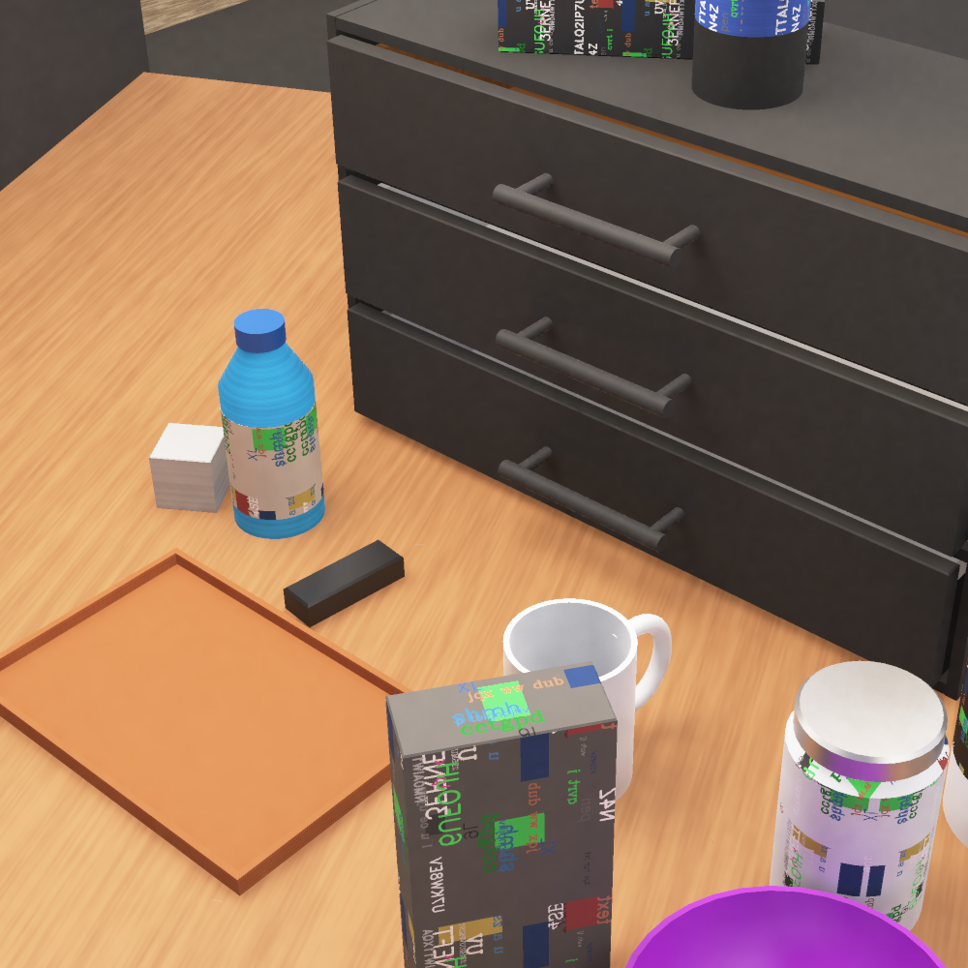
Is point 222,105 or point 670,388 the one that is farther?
point 222,105

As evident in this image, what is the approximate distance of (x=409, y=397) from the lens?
1.165 m

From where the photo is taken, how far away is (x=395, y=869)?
34.92 inches

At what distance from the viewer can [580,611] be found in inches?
36.16

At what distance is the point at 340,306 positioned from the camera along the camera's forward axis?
1.351 m

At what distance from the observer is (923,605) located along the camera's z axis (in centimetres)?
94.8

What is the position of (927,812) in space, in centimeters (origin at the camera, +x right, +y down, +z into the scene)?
(19.8, 14.6, 79.3)

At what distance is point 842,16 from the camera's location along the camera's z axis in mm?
4066

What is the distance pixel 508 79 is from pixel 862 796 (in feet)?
1.470

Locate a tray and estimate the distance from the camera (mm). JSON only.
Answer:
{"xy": [204, 714], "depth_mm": 978}

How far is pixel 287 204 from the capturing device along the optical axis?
4.899 feet

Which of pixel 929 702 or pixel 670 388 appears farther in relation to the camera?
pixel 670 388

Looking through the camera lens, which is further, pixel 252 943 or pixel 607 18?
pixel 607 18

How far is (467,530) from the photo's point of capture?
1.116 meters

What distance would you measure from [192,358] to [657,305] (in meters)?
0.439

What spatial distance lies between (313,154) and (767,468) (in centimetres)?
72.6

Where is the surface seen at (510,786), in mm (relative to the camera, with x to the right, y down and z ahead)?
(11, 124, 728)

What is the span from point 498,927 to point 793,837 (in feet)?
0.475

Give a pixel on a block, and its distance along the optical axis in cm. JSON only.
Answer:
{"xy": [344, 583], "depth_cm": 104.7}
